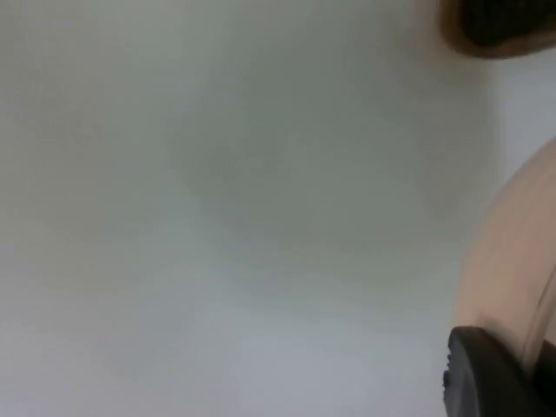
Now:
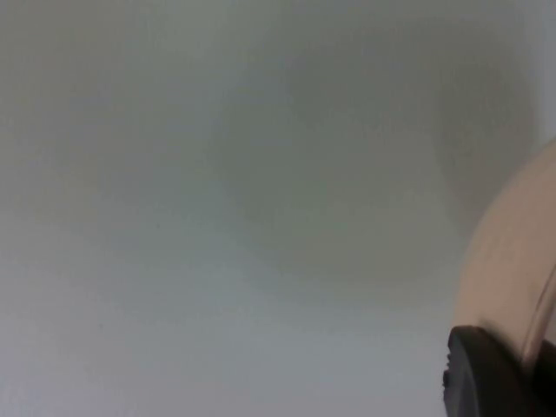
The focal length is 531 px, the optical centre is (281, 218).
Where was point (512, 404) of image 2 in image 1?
on the gripper
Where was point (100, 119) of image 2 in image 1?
out of view
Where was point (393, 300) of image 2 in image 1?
out of view
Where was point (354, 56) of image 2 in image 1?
[117, 196]
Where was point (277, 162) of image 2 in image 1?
[44, 318]
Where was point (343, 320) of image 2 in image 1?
out of view
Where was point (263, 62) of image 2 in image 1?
[11, 217]
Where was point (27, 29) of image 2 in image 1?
out of view
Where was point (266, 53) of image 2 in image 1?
[12, 207]
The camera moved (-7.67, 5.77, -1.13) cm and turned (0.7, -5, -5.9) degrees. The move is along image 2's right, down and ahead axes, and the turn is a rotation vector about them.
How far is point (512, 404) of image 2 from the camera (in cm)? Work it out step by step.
Same point in image 1: it moves with the camera, so can't triangulate
Depth ≈ 8.4 cm
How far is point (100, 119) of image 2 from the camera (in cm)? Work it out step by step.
Same point in image 1: out of view, so can't triangulate
Depth ≈ 21.7 cm
